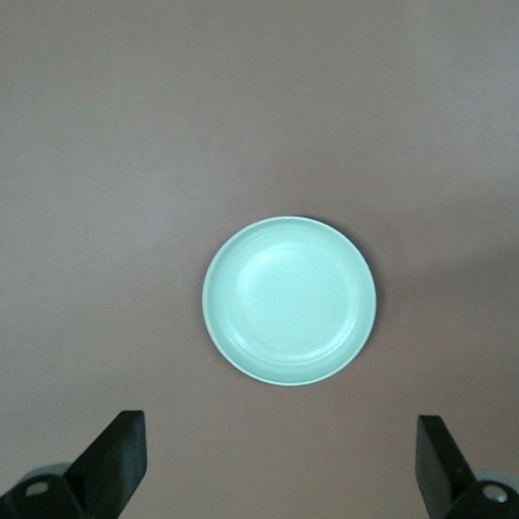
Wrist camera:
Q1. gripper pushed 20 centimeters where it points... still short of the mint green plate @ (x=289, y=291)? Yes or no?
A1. yes

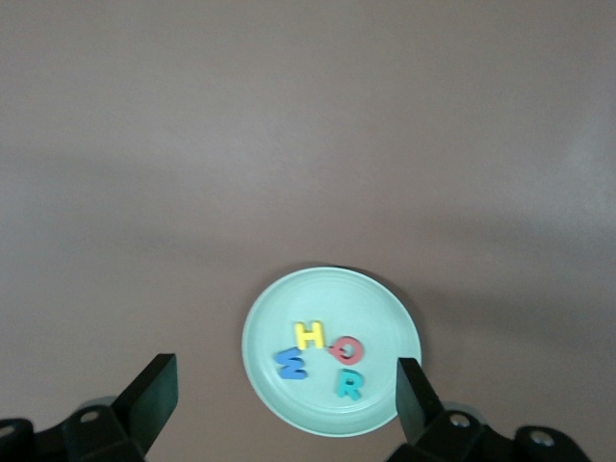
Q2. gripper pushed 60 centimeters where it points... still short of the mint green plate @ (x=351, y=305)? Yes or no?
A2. no

